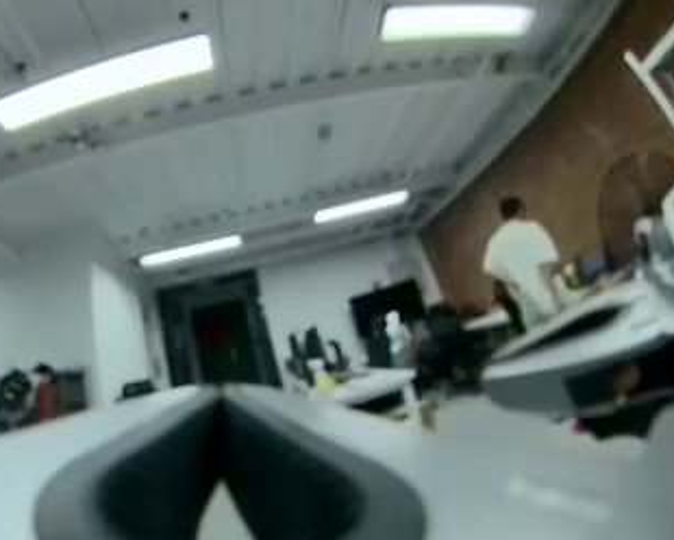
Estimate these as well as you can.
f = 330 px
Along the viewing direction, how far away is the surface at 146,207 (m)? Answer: Around 2.958 m.
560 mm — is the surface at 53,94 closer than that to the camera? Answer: no
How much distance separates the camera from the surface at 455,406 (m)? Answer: It's about 3.693 m away.
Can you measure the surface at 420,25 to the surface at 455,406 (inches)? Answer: About 140.5 in apart.
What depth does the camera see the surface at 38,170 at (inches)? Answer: Roughly 61.0 in.
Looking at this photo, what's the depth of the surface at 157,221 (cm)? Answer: The camera is 331.4 cm from the surface at 157,221.
